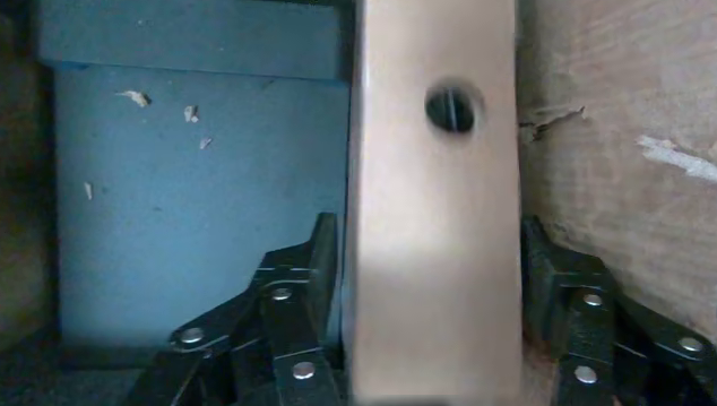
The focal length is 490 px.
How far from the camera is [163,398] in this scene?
8.7 cm

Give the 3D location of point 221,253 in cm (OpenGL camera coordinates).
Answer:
(-8.4, -3.2, -31.2)

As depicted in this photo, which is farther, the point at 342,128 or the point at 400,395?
the point at 342,128

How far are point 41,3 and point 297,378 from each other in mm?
266

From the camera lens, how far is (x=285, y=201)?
0.31 m

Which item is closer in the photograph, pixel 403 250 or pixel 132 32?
pixel 403 250

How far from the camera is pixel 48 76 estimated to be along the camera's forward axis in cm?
30.0

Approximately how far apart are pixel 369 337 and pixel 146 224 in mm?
224

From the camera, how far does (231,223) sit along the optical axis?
12.22 inches

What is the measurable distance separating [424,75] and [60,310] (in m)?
0.28

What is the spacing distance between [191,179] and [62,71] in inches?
3.59

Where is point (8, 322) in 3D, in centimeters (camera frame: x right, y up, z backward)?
(-20.6, -7.1, -30.5)

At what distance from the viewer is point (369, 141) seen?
12.9 centimetres

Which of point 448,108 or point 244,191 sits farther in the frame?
point 244,191

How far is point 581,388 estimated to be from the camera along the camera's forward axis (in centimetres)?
8.4

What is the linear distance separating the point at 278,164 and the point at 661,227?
0.23 m

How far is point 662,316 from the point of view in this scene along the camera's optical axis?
0.341ft

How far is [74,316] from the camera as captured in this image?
0.31 m

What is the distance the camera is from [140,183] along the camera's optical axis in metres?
0.30

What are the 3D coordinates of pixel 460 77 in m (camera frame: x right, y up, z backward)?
(0.028, 0.034, -0.132)

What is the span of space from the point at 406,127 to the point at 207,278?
0.22 meters
